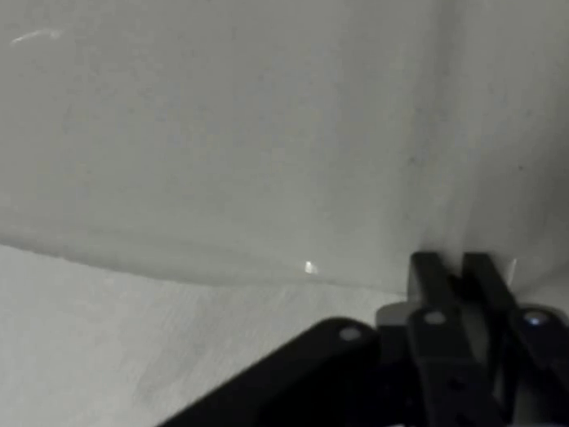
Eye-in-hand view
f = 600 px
Between pixel 8,426 and pixel 118,28, the one closer to the camera is pixel 118,28.
The distance between the camera and pixel 353,129 comes out to 15.8cm.
The picture puts pixel 113,135 at a depth of 16.4cm.
